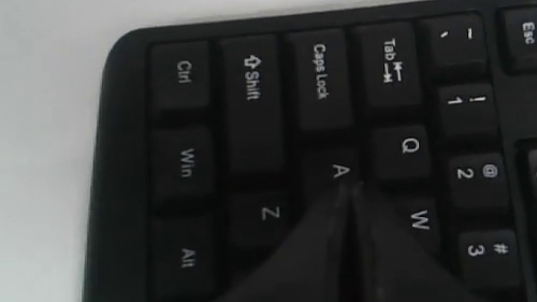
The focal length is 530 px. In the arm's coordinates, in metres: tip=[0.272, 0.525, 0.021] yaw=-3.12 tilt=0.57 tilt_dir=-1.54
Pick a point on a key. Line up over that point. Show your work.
Key: pixel (342, 171)
Going straight down, the gripper lands at: (346, 244)
Gap right in the image ≈ -0.003 m
Gap up in the image ≈ 0.019 m
Image right, in the arm's axes = (cos(yaw), sin(yaw)) = (cos(-3.12), sin(-3.12)) = (-1.000, -0.022)
Image up, in the arm's axes = (-sin(yaw), cos(yaw)) = (0.022, -1.000)
Move = gap right × image right + gap up × image up = -0.003 × (-1.000, -0.022) + 0.019 × (0.022, -1.000) = (0.003, -0.019) m
New position = tip + move = (0.272, 0.525) + (0.003, -0.019) = (0.275, 0.506) m
Length of the move = √(0.003² + (-0.019)²) = 0.019 m
Lined up before the move (within 0.02 m)? 0.019 < 0.02, so yes
